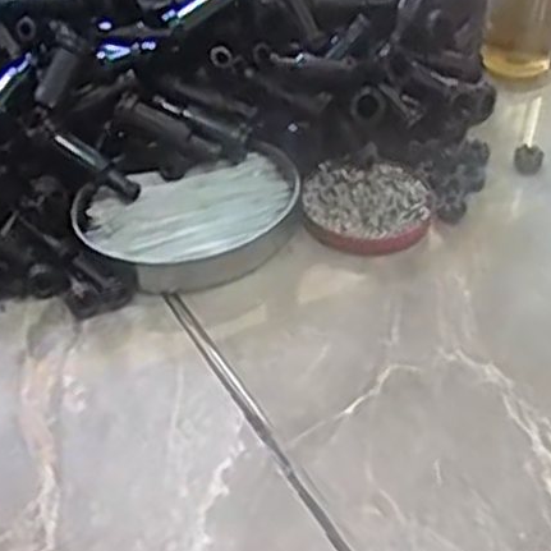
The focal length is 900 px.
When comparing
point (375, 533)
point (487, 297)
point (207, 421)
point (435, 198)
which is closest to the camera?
point (375, 533)

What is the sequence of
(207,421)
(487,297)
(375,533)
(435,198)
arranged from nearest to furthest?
(375,533), (207,421), (487,297), (435,198)

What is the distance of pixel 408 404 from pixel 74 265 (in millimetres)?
202

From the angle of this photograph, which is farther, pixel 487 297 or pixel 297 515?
pixel 487 297

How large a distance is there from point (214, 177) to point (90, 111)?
0.09 m

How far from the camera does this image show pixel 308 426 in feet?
1.46

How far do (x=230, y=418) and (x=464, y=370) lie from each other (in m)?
0.13

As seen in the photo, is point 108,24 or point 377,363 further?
point 108,24

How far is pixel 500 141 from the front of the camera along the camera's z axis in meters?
0.62

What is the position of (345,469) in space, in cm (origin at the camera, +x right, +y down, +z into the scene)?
(3.4, 9.3, 42.5)

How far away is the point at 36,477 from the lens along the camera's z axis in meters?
0.42

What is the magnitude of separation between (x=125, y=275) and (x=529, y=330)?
22.8cm

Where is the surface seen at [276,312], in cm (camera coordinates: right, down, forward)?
(0.1, 2.1, 50.0)

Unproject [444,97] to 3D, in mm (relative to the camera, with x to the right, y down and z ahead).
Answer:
(114, -119, 611)

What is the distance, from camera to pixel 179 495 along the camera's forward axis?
413 mm

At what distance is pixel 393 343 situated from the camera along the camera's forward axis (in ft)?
1.58

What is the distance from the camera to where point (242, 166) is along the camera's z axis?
1.880 feet

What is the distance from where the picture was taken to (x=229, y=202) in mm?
543

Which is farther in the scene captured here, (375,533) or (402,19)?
(402,19)

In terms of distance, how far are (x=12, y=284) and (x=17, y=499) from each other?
0.449 feet

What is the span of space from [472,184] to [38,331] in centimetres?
28.3

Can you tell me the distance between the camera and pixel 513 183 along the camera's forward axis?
582 mm

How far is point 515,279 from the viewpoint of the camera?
0.52 m
